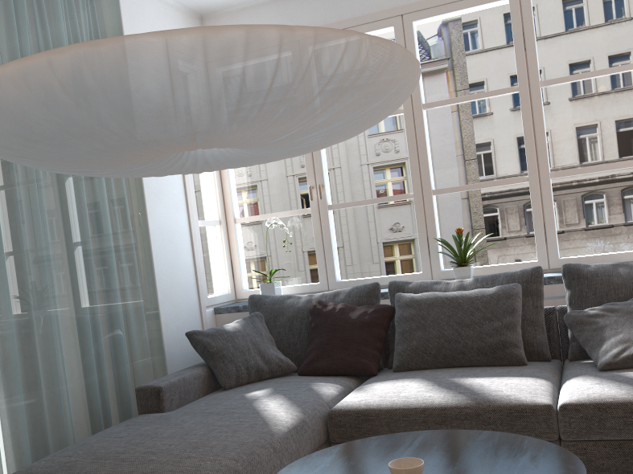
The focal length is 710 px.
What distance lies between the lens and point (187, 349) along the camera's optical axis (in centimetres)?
426

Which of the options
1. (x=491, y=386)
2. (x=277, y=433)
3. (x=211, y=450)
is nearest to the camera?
(x=211, y=450)

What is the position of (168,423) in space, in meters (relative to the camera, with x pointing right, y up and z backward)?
(-0.64, -0.80, -3.00)

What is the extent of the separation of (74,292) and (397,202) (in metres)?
58.9

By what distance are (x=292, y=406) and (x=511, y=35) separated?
5907 cm

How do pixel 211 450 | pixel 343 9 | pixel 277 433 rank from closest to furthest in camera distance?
pixel 211 450, pixel 277 433, pixel 343 9

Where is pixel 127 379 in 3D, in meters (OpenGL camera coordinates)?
(-0.99, -0.75, -3.68)

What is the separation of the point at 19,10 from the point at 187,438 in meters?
2.10

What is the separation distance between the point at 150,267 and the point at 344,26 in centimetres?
196

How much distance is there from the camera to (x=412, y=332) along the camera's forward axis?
143 inches

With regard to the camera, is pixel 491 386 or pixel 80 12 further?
pixel 80 12

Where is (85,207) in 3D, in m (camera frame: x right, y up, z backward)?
(-1.16, 0.15, -3.55)

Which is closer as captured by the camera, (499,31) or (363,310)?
(363,310)

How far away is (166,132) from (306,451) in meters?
1.55

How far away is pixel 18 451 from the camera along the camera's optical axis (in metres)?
2.92

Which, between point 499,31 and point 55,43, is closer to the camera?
point 55,43

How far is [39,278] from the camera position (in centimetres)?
318

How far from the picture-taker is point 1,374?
9.50 feet

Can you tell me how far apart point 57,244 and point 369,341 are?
5.34 feet

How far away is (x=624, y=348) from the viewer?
309cm

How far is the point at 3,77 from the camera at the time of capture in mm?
1713

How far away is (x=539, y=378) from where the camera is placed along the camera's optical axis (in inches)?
123

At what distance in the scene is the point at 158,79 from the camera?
1.67m
